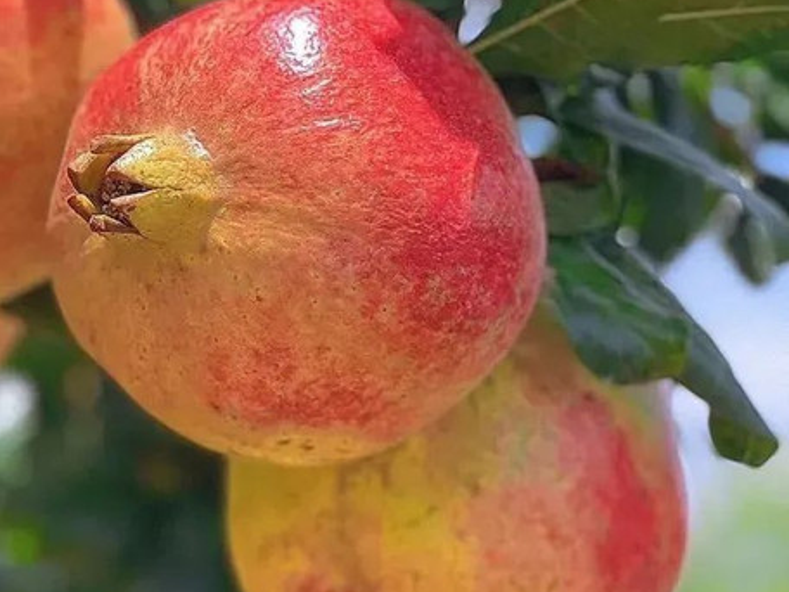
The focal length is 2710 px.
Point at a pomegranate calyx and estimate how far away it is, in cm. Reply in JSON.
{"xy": [144, 187], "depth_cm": 47.2}
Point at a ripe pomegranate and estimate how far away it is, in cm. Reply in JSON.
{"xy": [296, 222], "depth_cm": 47.3}
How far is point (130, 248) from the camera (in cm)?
48.4
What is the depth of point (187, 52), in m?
0.49
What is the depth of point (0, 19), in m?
0.55
